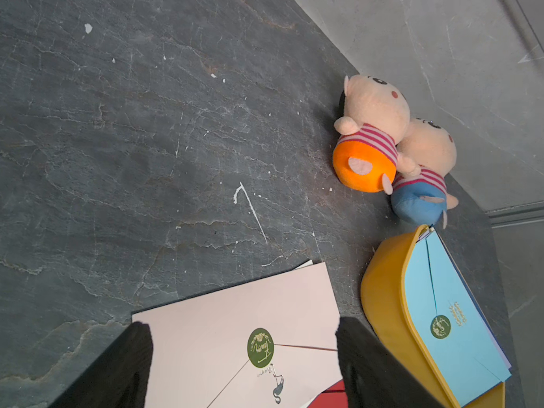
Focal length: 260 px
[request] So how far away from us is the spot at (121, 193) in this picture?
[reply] 211 mm
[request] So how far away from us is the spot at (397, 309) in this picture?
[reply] 323 mm
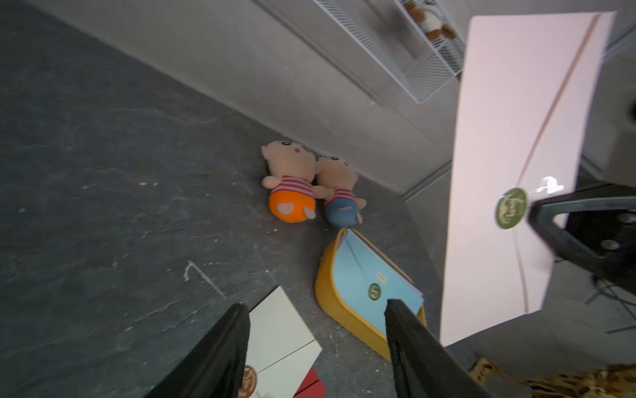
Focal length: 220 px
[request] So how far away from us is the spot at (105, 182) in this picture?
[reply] 293 mm
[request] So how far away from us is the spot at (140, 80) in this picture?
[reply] 423 mm
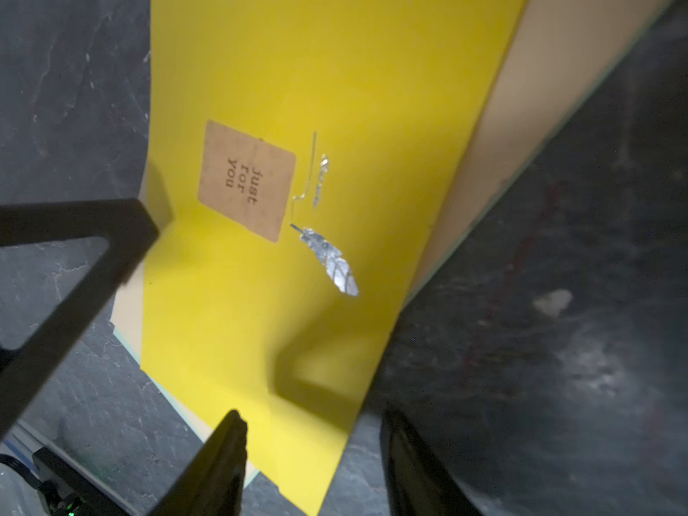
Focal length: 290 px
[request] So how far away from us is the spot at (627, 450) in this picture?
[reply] 74 mm
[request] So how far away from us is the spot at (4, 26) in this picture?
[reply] 130 mm
